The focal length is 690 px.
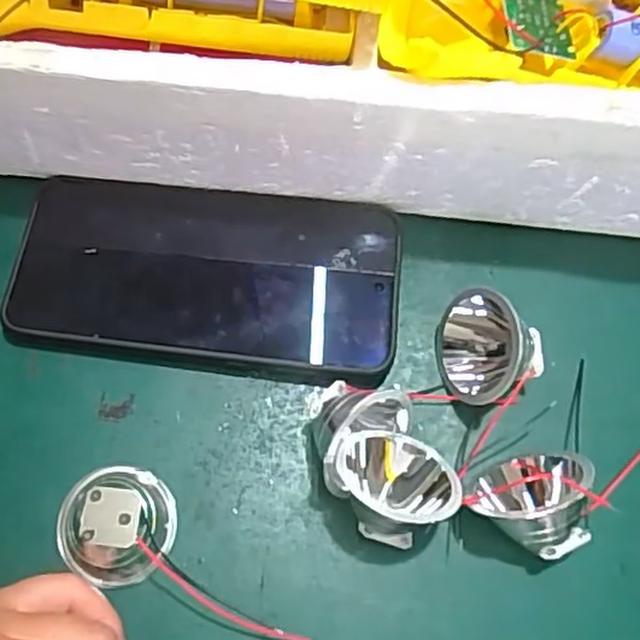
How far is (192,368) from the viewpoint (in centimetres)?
28.7

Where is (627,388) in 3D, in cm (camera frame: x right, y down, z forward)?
(12.4, 2.8, 29.8)

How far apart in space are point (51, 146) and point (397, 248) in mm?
157

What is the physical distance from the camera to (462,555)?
0.880 feet

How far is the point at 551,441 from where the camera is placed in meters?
0.288

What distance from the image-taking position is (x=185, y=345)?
0.280 m

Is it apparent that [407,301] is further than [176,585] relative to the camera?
Yes

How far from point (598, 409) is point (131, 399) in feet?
0.626

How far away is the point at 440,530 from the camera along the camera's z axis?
0.269 meters

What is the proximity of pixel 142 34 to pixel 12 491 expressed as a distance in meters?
0.188

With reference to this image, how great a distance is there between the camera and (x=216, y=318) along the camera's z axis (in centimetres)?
28.9

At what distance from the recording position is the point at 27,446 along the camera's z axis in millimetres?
272

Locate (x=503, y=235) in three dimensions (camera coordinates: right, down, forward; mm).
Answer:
(82, -39, 323)

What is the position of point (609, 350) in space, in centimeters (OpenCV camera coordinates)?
(11.9, 1.2, 30.4)

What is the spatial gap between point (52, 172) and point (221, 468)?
157 mm

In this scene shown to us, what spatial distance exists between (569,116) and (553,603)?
17.6 cm

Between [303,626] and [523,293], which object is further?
[523,293]

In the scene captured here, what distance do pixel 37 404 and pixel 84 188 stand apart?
103 mm

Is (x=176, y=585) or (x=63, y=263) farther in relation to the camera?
(x=63, y=263)

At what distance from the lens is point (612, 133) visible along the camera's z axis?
258 mm

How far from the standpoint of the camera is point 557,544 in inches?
10.07
